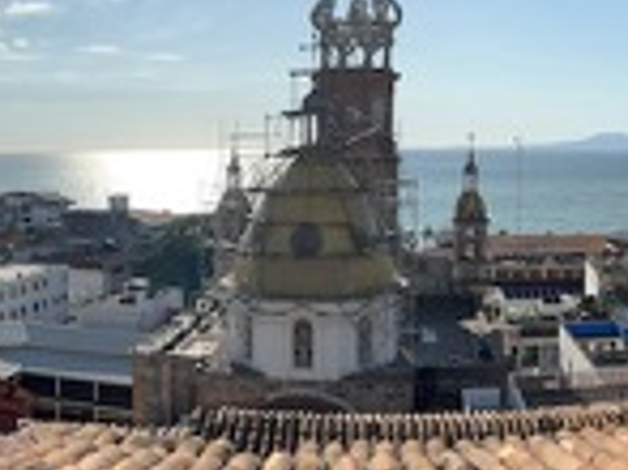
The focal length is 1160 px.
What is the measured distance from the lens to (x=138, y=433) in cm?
572

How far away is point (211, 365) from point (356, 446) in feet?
77.7

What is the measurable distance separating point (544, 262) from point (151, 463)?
6272 centimetres

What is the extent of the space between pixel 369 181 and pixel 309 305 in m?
15.9

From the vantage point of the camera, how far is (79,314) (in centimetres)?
4590

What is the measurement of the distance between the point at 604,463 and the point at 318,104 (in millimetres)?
39985

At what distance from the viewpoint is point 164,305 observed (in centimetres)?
4729

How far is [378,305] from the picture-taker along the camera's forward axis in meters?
29.0

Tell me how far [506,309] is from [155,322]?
13.3m

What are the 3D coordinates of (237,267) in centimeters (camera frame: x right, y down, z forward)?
(-207, 81, 2963)

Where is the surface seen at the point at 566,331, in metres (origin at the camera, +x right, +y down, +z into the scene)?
(7.28, 2.85, 35.44)

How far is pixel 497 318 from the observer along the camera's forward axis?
4212 cm

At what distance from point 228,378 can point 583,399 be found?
8307 mm

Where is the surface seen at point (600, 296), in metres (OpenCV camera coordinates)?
(11.67, 2.58, 50.07)

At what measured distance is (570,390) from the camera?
94.0 ft

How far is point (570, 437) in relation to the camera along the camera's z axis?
5.83m

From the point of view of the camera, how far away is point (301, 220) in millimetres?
29269

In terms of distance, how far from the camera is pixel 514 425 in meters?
14.7
